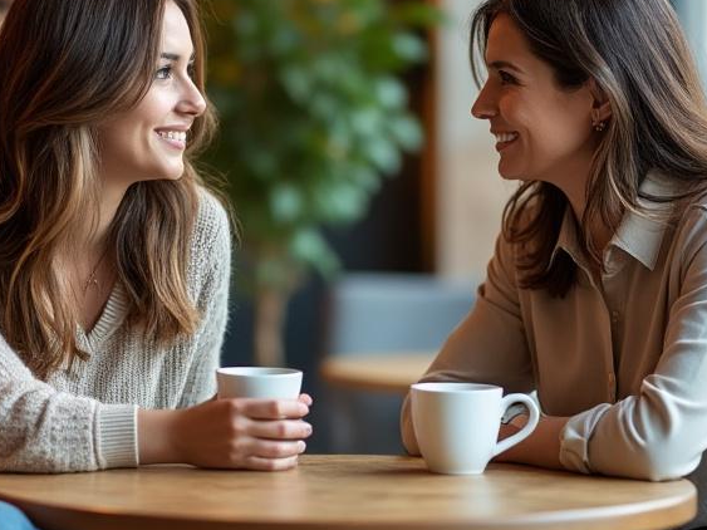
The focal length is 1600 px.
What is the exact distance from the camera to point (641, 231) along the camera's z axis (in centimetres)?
188

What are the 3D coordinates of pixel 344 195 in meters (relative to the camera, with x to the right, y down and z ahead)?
(-0.02, -0.19, 4.33)

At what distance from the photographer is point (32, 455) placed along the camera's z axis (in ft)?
5.51

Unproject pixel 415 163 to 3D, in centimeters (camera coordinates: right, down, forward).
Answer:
(18, -30, 478)

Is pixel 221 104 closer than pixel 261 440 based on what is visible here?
No

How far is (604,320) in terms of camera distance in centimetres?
192

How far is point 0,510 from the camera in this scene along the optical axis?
5.23ft

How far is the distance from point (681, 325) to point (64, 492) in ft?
2.23

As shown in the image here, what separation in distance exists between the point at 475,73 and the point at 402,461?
0.68 metres

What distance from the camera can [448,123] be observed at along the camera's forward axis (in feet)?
14.7

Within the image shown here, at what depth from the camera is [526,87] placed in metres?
1.95

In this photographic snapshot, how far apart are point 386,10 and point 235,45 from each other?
19.9 inches

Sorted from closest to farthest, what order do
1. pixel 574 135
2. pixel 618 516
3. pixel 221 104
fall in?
pixel 618 516
pixel 574 135
pixel 221 104

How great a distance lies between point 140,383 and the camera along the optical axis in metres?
1.95

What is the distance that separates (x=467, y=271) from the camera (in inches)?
178

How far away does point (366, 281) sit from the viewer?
12.6 ft

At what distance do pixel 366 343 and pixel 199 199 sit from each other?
1721 millimetres

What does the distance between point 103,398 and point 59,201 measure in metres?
0.24

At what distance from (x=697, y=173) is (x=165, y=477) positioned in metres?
0.73

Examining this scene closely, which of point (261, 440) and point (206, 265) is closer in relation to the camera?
point (261, 440)

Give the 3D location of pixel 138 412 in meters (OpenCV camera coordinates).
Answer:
(-0.23, 0.16, 1.72)

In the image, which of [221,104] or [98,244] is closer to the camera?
[98,244]

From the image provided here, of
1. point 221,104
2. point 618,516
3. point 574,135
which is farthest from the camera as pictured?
point 221,104
